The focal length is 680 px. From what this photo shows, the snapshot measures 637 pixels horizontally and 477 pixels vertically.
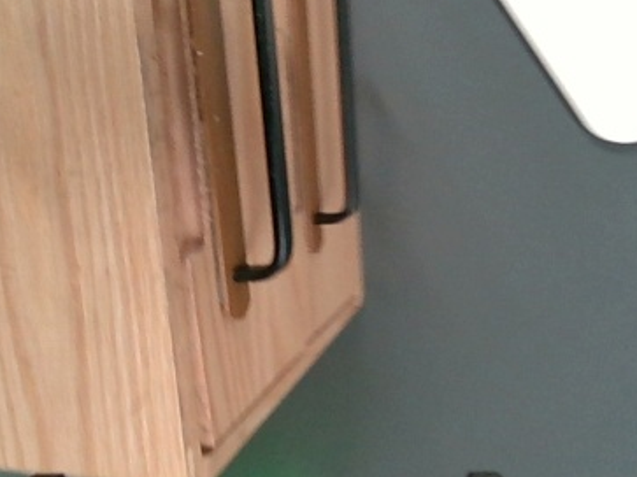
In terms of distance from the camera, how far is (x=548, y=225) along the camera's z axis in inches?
22.02

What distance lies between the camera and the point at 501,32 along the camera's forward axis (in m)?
0.540

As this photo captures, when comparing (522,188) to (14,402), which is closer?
(14,402)

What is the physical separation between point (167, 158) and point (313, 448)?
454 millimetres

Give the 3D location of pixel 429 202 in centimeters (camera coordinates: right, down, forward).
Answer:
(9.5, -3.1, 58.6)

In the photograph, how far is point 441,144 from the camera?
57.2 centimetres

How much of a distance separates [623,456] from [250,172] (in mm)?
426

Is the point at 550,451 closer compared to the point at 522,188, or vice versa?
the point at 522,188

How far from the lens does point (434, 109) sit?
22.36 inches

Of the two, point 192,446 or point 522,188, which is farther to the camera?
point 522,188

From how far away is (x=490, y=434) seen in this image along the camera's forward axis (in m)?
0.611

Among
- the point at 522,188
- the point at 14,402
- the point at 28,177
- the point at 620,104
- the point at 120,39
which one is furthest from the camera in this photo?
the point at 522,188

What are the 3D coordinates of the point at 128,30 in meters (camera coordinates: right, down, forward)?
(-0.076, -0.083, 0.271)

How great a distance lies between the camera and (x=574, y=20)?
518mm

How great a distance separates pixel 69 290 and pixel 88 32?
11.4 centimetres

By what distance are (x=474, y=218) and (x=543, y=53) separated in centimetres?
14.1

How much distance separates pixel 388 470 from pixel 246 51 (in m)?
0.445

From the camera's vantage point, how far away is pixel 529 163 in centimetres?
55.4

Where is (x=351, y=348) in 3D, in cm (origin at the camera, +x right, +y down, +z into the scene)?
(3.1, 10.4, 63.7)

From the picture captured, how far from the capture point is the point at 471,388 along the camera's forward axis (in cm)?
60.7

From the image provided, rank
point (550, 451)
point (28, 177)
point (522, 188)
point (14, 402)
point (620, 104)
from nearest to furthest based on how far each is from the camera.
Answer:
point (28, 177) < point (14, 402) < point (620, 104) < point (522, 188) < point (550, 451)

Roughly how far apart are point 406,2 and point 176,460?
410mm

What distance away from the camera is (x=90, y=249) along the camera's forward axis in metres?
0.298
